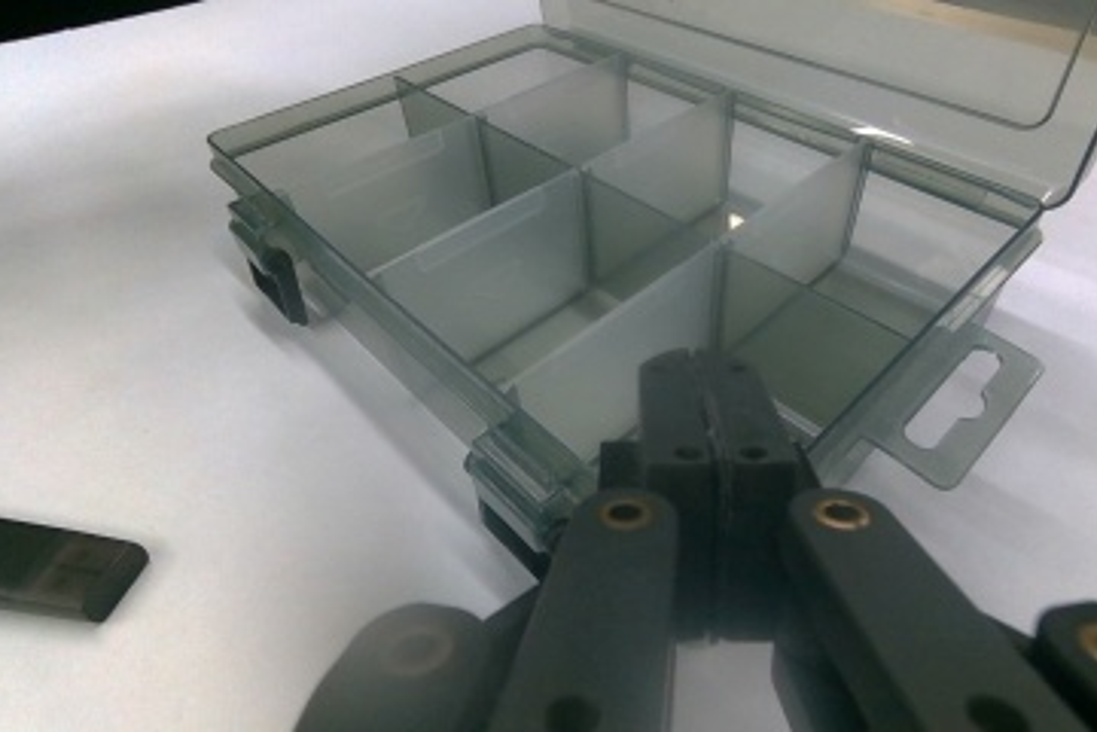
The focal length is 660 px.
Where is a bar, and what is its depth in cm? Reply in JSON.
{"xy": [50, 562], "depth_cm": 13.4}
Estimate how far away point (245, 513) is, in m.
0.150
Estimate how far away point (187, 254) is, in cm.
22.2
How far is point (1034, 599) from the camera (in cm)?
13.1
